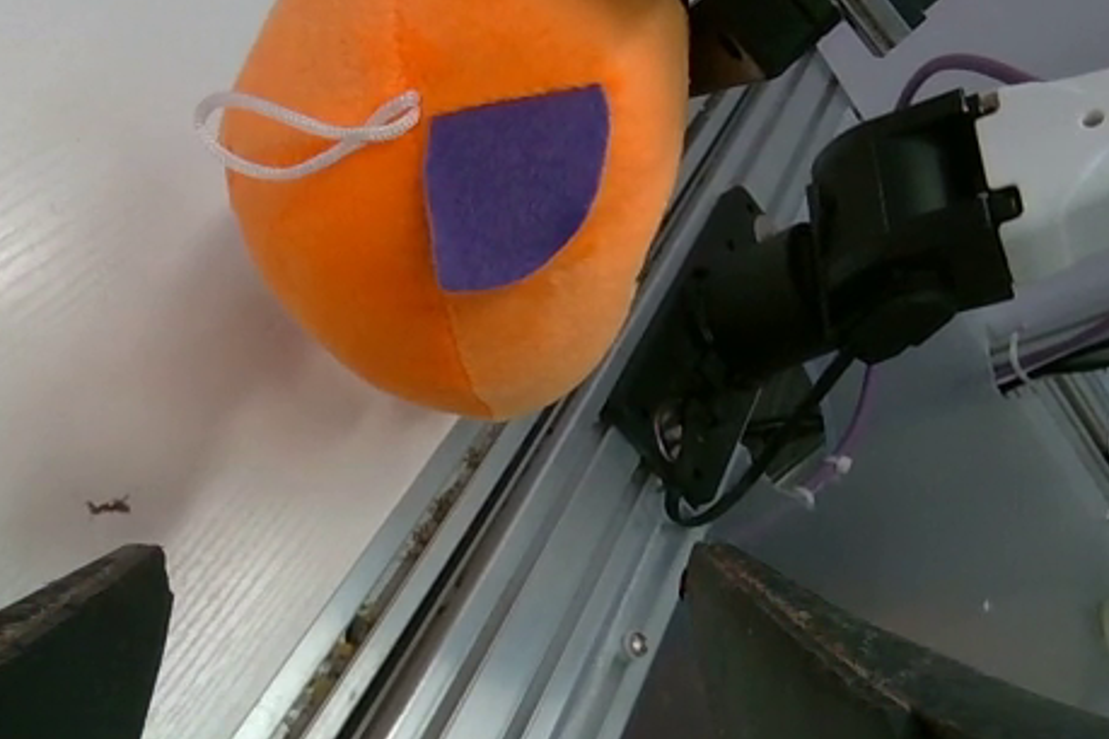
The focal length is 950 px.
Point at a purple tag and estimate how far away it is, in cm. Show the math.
Location: (513, 167)
Edge pixels: (428, 206), (600, 177)
Apparent size = sqrt((600 - 428)^2 + (206 - 177)^2) = 174 px
Physical size ≈ 2.8 cm
Depth = focal length * physical size / apparent size = 950 * 2.8 / 174 = 15.3 cm
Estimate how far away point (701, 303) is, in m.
0.45
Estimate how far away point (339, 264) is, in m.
0.17
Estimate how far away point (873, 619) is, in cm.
51.4
